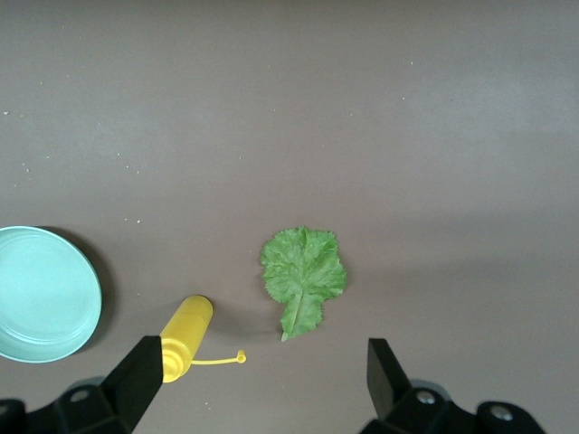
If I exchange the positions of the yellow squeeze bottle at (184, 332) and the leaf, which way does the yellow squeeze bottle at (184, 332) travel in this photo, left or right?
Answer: right
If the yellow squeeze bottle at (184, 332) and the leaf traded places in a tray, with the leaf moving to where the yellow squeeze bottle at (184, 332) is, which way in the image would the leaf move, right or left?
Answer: left
